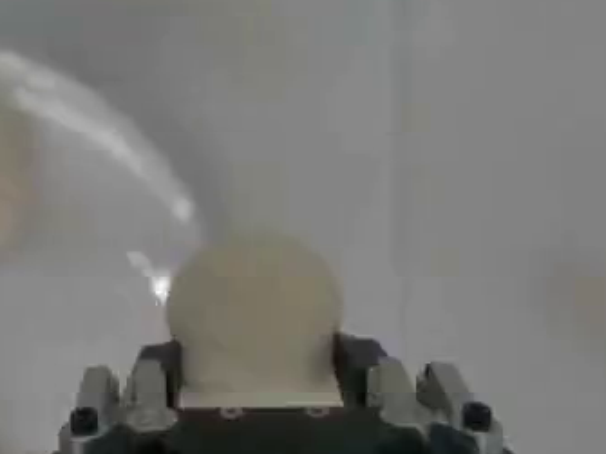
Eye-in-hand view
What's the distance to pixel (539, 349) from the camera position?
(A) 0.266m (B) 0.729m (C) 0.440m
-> (C) 0.440m
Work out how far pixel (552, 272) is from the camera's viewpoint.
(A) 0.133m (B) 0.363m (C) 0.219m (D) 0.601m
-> (B) 0.363m
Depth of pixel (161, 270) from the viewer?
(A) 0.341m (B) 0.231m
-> (A) 0.341m
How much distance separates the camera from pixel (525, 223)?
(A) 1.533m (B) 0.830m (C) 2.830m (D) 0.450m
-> (D) 0.450m
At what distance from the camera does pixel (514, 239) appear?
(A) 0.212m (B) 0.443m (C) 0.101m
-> (B) 0.443m
